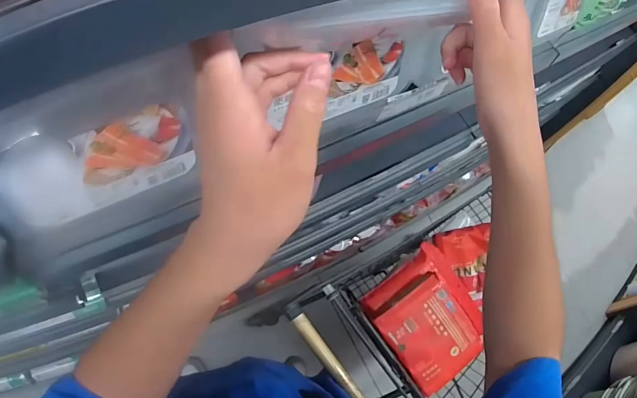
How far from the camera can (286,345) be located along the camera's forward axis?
5.206 ft

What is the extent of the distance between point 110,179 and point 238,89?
164 millimetres

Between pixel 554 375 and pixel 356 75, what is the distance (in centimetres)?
35.6

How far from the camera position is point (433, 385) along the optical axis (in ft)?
3.48

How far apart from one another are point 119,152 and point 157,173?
4.7 centimetres

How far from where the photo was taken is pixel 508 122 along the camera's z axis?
28.3 centimetres

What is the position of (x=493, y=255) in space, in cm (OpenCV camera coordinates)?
(16.3, 5.6, 36.5)

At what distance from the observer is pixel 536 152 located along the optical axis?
0.30 meters

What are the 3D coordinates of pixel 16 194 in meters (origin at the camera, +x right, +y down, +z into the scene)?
(-0.234, 0.005, 0.267)

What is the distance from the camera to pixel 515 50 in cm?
26.3

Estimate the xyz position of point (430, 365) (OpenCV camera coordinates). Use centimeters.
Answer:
(30.7, 45.7, 104.6)

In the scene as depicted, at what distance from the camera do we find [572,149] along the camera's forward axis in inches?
90.26

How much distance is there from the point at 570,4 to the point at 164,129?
2.094 ft

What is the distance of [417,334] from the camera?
1061 mm

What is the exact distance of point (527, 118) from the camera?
0.28m

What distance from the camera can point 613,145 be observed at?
251.1 centimetres
